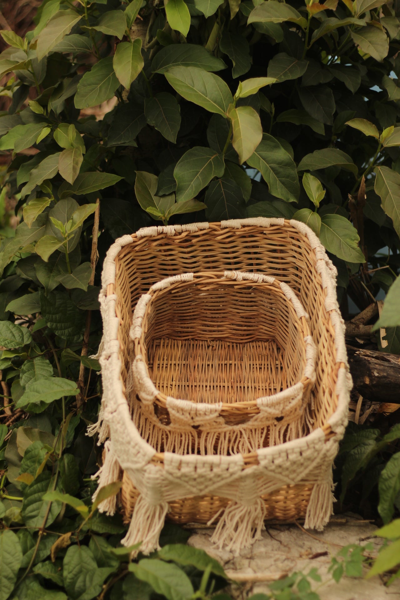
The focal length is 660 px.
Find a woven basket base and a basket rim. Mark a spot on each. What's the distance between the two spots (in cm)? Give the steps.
Woven basket base: at (213, 504), depth ~ 85.9 cm
Basket rim: at (116, 363), depth ~ 88.3 cm
Offset in the image plane ~ 22.1 cm
Depth offset = 88.3 - 85.9 = 2.4 cm
Distance = sqrt(offset in the image plane**2 + depth offset**2) = sqrt(22.1**2 + 2.4**2) = 22.2 cm
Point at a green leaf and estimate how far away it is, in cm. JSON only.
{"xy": [186, 58], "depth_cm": 107.0}
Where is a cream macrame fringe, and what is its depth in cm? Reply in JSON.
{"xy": [107, 479], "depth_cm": 89.0}
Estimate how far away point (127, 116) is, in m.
1.133
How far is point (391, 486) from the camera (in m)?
0.840
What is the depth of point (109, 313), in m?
0.943
